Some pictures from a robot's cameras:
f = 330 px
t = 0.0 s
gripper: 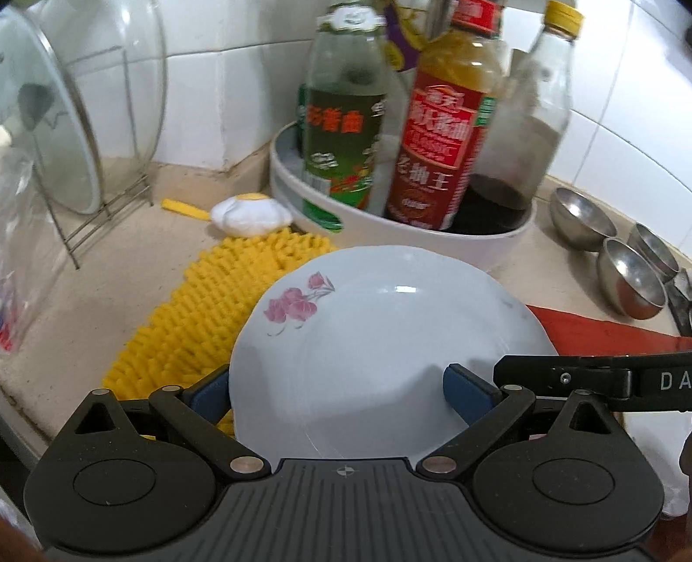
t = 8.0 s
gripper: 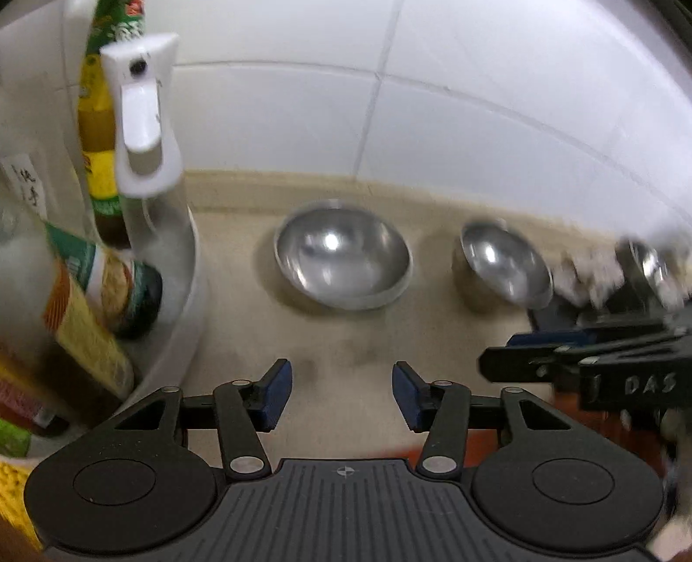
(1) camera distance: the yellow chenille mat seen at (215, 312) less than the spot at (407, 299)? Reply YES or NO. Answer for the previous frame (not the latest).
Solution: NO
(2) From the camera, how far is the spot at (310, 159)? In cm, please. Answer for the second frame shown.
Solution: 32.4cm
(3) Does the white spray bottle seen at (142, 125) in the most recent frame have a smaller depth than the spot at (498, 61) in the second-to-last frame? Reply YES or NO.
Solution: YES
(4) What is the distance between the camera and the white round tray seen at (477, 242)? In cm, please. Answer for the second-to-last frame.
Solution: 24.1cm
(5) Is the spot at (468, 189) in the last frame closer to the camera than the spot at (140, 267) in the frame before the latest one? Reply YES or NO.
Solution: NO
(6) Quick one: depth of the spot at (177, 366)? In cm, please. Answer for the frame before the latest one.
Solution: 16.9cm
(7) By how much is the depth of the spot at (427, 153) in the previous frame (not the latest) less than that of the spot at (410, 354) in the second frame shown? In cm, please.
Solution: 5.2cm
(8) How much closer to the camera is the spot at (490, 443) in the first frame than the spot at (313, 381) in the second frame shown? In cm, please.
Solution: 17.2cm
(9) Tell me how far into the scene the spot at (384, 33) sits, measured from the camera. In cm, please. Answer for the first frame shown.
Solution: 18.3cm
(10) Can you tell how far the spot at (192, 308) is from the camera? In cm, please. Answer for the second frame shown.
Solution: 19.5cm
